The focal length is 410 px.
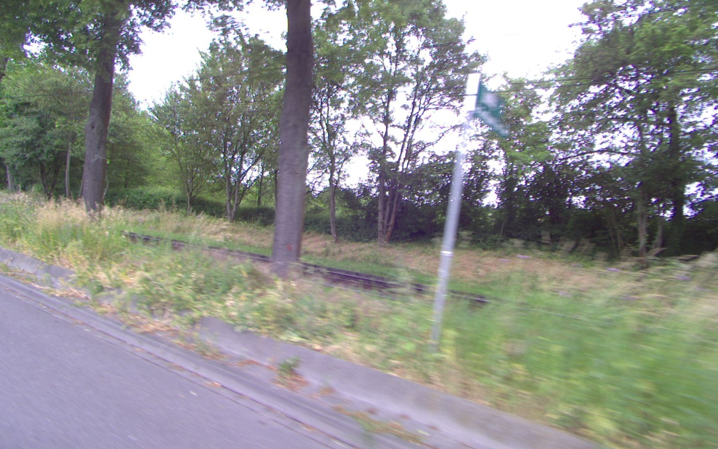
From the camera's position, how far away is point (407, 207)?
77.7 feet

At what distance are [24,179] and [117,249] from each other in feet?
157

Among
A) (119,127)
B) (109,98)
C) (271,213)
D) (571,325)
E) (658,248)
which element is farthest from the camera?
(119,127)

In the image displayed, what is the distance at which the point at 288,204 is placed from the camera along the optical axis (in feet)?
25.3

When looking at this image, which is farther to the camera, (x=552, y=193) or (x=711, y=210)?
(x=552, y=193)

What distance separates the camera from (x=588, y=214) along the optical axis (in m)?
20.9

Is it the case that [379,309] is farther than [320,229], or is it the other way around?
[320,229]

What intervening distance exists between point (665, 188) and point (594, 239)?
5.27m

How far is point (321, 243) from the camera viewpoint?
73.1 feet

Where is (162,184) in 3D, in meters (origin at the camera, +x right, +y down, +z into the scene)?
(-18.55, -3.62, 39.02)

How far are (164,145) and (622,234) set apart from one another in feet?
92.0

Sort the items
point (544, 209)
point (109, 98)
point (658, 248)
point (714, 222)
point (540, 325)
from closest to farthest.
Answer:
point (540, 325), point (109, 98), point (658, 248), point (714, 222), point (544, 209)

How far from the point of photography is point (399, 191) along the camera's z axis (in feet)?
69.8

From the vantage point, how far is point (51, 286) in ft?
20.0

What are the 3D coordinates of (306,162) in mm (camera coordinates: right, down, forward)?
(-979, -1113, 7774)

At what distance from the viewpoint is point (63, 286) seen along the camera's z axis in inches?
253

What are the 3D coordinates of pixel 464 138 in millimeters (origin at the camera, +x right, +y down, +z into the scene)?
(966, -754, 3793)

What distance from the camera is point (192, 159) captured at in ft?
95.4

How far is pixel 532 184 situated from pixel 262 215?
1721 centimetres

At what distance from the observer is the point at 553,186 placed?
1982 centimetres

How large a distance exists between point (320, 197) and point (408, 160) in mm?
7357

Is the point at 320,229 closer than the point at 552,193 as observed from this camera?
No

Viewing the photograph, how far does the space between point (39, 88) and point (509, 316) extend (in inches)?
1621
